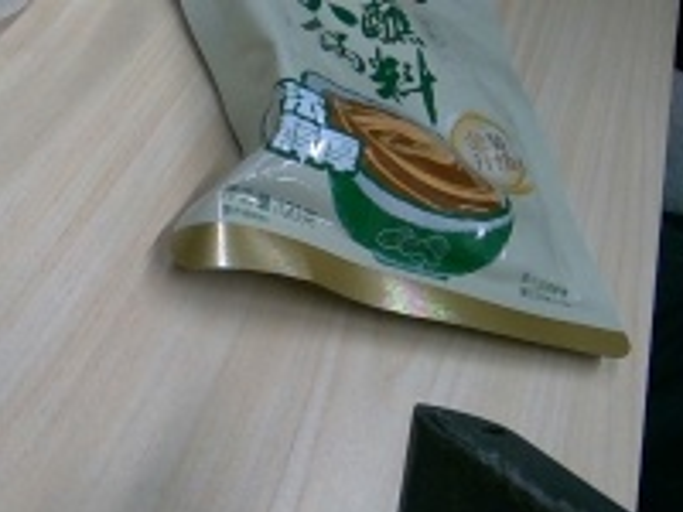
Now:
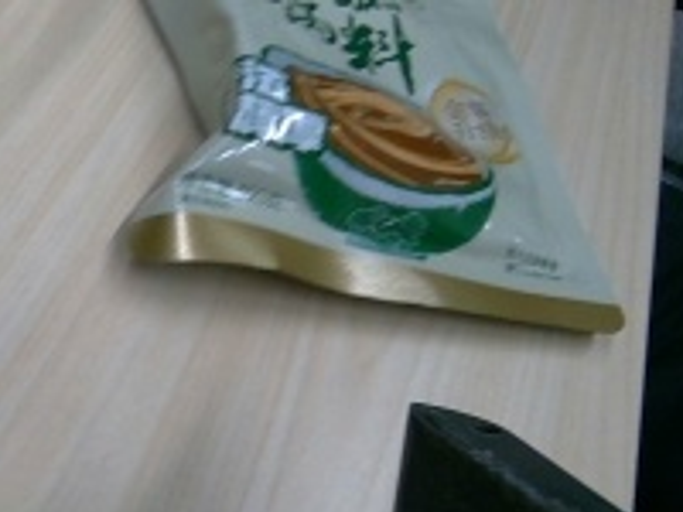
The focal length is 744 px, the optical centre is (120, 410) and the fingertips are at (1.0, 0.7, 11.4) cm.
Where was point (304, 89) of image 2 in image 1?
[339, 113]
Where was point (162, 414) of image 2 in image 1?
[198, 413]
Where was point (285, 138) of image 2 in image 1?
[322, 157]
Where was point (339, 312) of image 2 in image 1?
[365, 325]
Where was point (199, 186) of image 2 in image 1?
[240, 198]
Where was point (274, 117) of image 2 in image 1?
[313, 138]
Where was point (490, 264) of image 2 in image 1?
[506, 287]
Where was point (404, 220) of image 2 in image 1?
[429, 241]
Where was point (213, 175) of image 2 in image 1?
[253, 189]
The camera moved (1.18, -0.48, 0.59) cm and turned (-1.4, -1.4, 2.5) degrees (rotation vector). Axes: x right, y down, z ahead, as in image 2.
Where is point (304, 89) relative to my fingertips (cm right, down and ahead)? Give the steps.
Match in image 1: (339, 113)
Lens distortion: small
With the camera's turn undone = (339, 113) rotated by (1.4, 1.4, -2.5) degrees = (347, 80)
Shift in x = 347 - 304 = 43 px
Pixels from centre = 347 - 120 = 227 px
Depth = (focal length * move right - pixels from centre * move ahead) / shift = (744 * 1.18 - 227 * 0.59) / 43 = (877.92 - 133.93) / 43 = 743.99 / 43 = 17.3 cm
Right of the camera = (x - centre x) * depth / focal length = (304 - 120) * 17.3 / 744 = 4.3 cm
Down from the camera = (y - centre y) * depth / focal length = (89 - 410) * 17.3 / 744 = -7.5 cm
From the fingertips = (right, down, depth) - fingertips = (4.3, -7.5, 17.3) - (1.0, 0.7, 11.4) = (3.3, -8.2, 5.9) cm
Would closing now pinch that exact spot? no
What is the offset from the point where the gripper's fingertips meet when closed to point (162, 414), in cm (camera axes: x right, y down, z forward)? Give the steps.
Match in image 1: (198, 413)
Lens distortion: small
With the camera's turn undone = (198, 413) rotated by (1.4, 1.4, -2.5) degrees = (216, 391)
Shift in x = 216 - 162 = 54 px
Pixels from centre = 216 - 120 = 96 px
Depth = (focal length * move right - pixels from centre * move ahead) / shift = (744 * 1.18 - 96 * 0.59) / 54 = (877.92 - 56.64) / 54 = 821.28 / 54 = 15.2 cm
Right of the camera = (x - centre x) * depth / focal length = (162 - 120) * 15.2 / 744 = 0.9 cm
Down from the camera = (y - centre y) * depth / focal length = (414 - 410) * 15.2 / 744 = 0.1 cm
From the fingertips = (right, down, depth) - fingertips = (0.9, 0.1, 15.2) - (1.0, 0.7, 11.4) = (-0.1, -0.6, 3.8) cm
Would closing now pinch that exact spot? no
